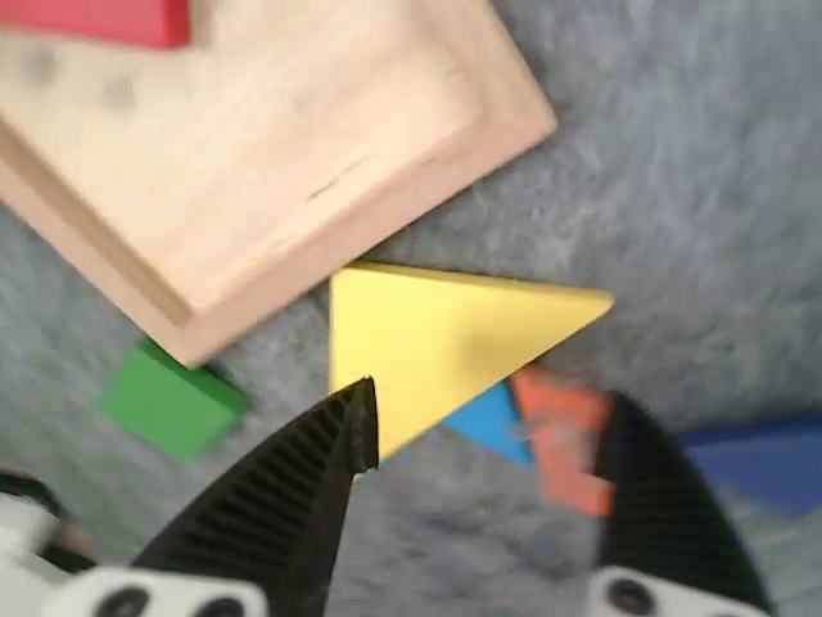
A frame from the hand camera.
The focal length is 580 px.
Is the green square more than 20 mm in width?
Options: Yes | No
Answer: Yes
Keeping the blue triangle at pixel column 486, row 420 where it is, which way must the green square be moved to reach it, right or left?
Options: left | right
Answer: right
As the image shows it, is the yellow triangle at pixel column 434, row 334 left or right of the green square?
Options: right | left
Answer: right
